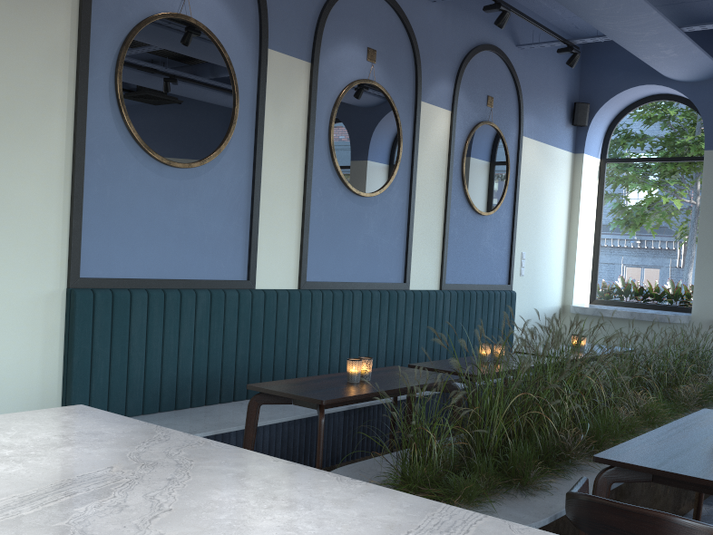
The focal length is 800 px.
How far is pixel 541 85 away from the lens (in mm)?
8163

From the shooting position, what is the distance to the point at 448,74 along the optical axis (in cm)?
682

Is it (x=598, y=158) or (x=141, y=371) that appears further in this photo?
(x=598, y=158)

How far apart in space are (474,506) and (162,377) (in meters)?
2.21

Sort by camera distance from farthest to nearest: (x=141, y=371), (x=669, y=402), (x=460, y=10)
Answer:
(x=460, y=10) → (x=669, y=402) → (x=141, y=371)

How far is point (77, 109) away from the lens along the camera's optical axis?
415cm

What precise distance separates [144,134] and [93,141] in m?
0.31

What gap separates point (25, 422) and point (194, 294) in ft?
11.1

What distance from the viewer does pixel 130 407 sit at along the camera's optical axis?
4417 millimetres

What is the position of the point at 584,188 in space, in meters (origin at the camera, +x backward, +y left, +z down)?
(-8.92, -2.55, -0.89)

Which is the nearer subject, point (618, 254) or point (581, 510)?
point (581, 510)

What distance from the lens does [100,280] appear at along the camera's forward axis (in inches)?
169

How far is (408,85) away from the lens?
20.9 feet

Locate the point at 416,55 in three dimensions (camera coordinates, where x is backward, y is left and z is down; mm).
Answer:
(-6401, -479, -1672)

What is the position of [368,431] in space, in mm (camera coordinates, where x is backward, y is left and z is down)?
(-5303, -82, 1086)

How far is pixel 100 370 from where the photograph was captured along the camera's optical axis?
4262 mm

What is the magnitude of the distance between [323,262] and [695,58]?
13.8 ft

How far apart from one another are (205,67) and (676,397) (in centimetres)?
372

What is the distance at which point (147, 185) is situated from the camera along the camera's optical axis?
14.8 ft

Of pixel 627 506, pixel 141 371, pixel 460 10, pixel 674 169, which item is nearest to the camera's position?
pixel 627 506

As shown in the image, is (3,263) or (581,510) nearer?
(581,510)

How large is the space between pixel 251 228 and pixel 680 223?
547cm

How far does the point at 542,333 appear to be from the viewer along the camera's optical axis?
336 inches
